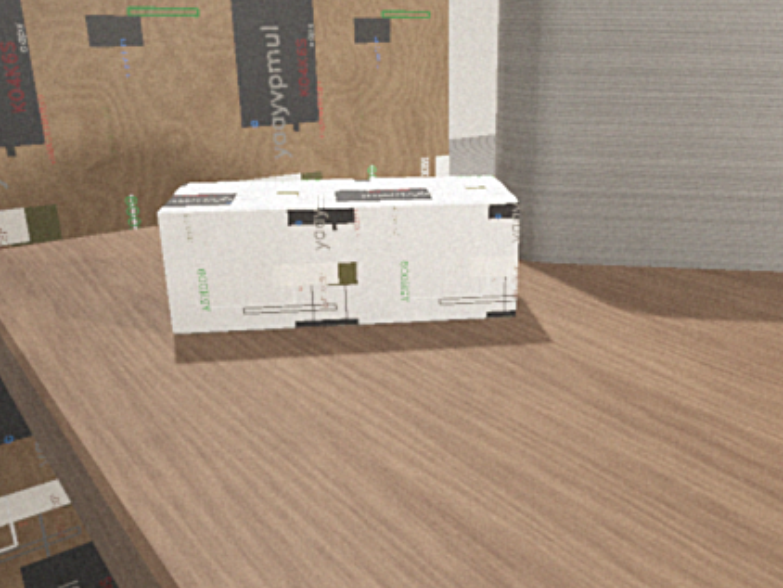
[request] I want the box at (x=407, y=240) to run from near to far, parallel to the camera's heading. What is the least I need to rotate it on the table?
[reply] 86°.
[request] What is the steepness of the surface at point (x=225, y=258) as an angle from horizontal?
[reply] 90°.
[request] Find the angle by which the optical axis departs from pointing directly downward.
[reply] 71°.
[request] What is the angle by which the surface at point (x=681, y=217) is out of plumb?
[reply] 0°.
